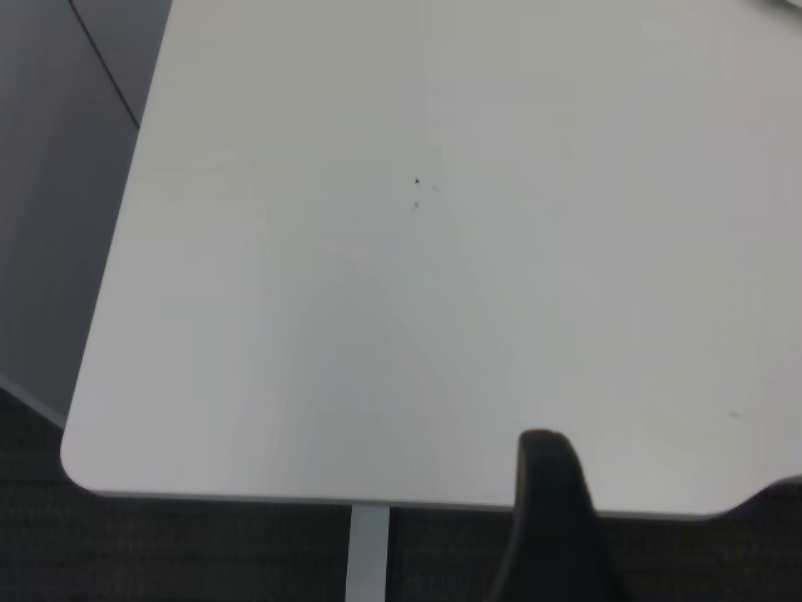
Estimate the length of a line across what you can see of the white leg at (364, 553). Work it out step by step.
Actual size ≈ 6.8 cm
Edge pixels: (349, 552), (387, 555)
Size in pixels = √((387 - 349)² + (555 - 552)²) = 38 px
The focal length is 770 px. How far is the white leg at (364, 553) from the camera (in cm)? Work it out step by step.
Distance = focal length · actual size / size in pixels = 770 · 6.8 / 38 = 137.8 cm
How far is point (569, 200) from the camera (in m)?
0.550
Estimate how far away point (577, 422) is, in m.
0.477
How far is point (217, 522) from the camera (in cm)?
138.4
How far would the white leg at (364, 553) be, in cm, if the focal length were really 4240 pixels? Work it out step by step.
Distance = focal length · actual size / size in pixels = 4240 · 6.8 / 38 = 758.7 cm
